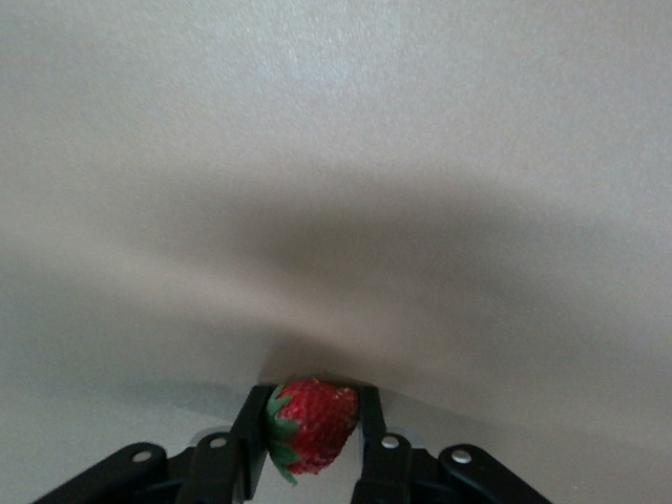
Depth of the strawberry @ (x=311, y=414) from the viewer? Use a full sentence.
Relative to the camera, the strawberry @ (x=311, y=414) sits at a depth of 13.3 cm.
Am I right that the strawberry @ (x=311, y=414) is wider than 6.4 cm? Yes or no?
no
